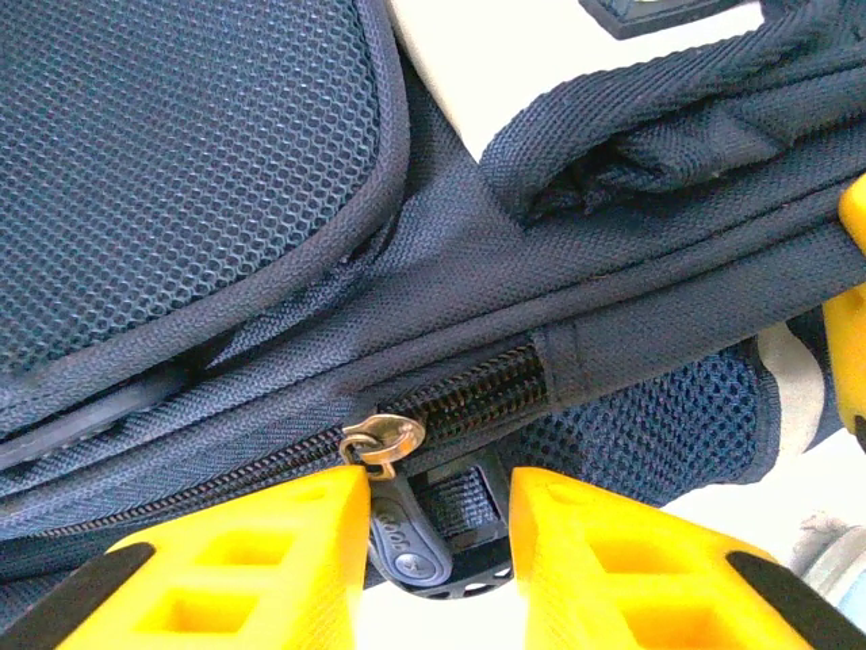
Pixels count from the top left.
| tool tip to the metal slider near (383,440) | 17 mm. |
